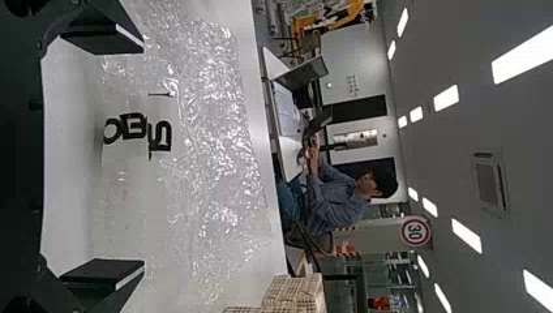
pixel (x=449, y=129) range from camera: 5.03 m
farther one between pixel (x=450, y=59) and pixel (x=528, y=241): pixel (x=450, y=59)
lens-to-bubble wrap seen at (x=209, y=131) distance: 0.31 m
